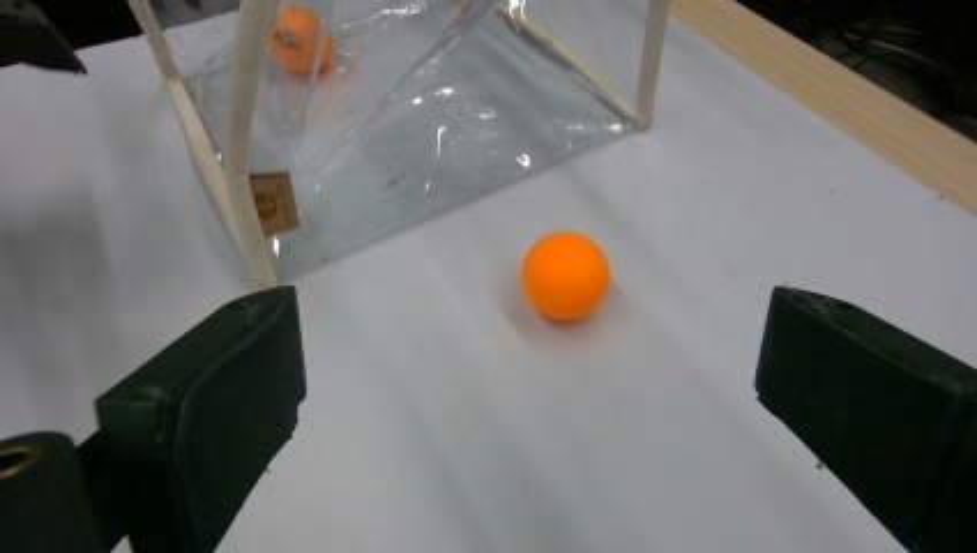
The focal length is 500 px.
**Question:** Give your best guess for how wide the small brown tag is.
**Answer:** 17 mm.

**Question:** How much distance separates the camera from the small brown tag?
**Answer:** 230 mm.

